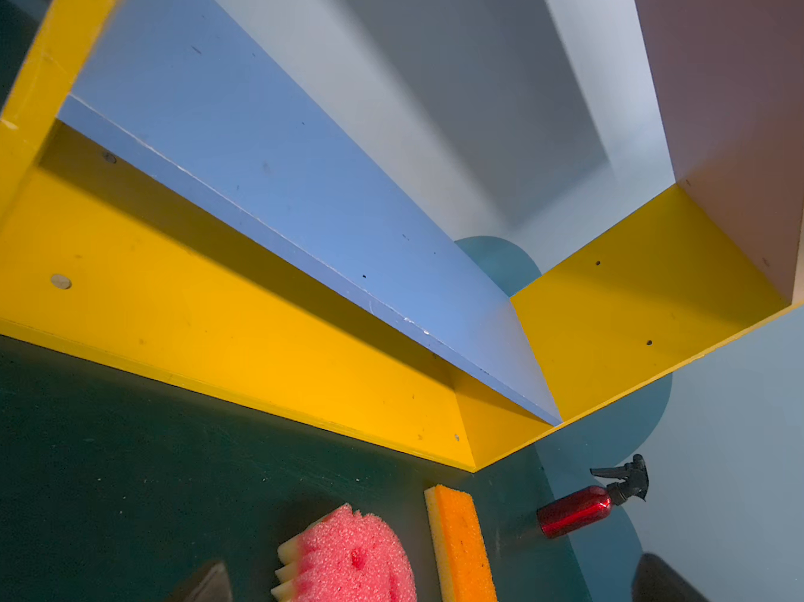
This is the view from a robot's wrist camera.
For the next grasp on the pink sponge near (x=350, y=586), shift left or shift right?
Left
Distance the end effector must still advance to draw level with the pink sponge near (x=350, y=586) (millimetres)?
105 mm
